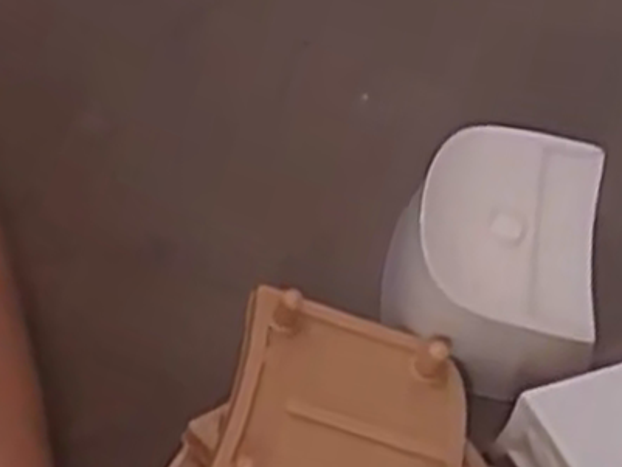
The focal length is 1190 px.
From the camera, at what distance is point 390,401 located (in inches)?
10.07

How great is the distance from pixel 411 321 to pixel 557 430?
0.153ft

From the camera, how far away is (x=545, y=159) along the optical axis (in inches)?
10.43

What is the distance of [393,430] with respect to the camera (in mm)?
252

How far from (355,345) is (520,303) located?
0.04 meters

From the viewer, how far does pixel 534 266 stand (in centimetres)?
25.7

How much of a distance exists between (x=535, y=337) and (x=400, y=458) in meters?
0.04

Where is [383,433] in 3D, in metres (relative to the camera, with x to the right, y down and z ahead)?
(0.015, 0.042, 0.251)

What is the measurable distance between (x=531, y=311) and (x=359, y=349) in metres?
0.04

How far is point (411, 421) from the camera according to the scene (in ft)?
0.83

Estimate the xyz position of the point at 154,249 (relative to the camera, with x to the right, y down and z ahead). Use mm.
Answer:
(-42, 4, 316)

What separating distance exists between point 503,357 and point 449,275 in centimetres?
2.6

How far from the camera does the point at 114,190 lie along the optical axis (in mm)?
333

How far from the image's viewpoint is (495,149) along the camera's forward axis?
26.6 centimetres

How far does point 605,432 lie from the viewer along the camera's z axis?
0.744 feet

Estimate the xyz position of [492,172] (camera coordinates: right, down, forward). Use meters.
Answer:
(0.039, -0.013, 0.263)

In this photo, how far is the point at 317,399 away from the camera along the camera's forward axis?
0.25 m
